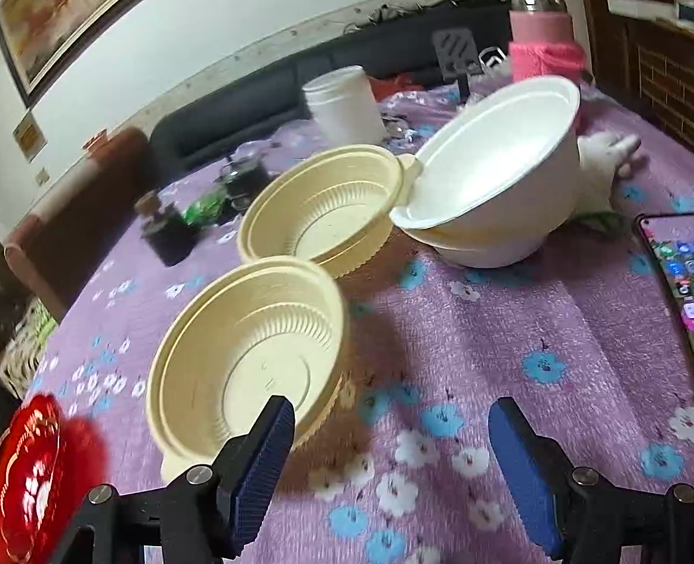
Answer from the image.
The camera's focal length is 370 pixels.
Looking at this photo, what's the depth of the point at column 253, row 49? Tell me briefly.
It's roughly 1.4 metres from the lens.
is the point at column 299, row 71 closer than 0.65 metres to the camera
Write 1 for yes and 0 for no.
0
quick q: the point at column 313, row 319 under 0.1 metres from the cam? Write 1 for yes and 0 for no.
0
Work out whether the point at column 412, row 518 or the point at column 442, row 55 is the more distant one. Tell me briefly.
The point at column 442, row 55 is farther.
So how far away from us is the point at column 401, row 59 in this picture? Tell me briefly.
Roughly 1.2 metres.
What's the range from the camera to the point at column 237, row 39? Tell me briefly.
It's roughly 1.4 metres from the lens.
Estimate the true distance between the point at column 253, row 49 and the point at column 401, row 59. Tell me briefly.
Roughly 0.7 metres in a straight line.
